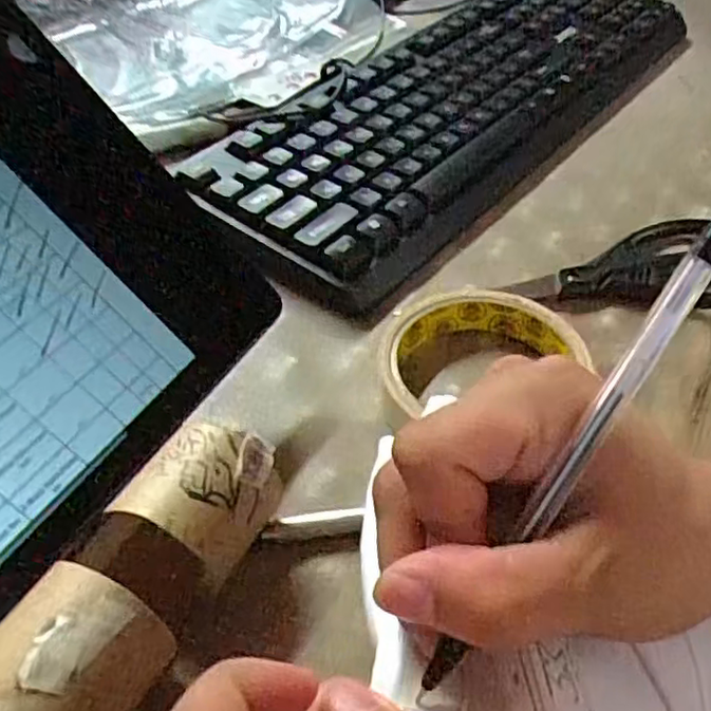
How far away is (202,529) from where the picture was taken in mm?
212

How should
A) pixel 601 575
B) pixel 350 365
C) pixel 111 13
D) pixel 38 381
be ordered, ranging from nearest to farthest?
1. pixel 601 575
2. pixel 38 381
3. pixel 350 365
4. pixel 111 13

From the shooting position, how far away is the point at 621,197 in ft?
1.369

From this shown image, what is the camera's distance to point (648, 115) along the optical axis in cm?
49.8

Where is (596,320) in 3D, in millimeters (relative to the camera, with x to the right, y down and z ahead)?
(120, -17, 339)

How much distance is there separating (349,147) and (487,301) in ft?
0.446

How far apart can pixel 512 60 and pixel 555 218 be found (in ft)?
0.474

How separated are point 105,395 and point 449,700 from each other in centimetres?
14.0

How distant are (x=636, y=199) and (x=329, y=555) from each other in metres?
0.300

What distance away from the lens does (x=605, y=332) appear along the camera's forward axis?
0.335 meters

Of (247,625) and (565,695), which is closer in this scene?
(565,695)

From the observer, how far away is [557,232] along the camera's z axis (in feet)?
1.281

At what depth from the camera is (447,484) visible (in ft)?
0.524

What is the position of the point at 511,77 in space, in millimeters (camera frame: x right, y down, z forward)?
(105, -186, 463)

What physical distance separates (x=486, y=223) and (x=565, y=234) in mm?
46

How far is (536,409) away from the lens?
16.4 centimetres

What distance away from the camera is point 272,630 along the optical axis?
8.98 inches

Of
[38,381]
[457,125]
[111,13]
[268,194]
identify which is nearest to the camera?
[38,381]

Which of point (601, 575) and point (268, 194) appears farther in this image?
point (268, 194)

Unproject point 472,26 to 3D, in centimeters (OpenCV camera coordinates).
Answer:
(8.7, -24.2, 51.4)

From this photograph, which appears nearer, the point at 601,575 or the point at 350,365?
the point at 601,575

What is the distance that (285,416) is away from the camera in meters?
0.295

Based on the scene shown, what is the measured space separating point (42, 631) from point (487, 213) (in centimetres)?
30.4
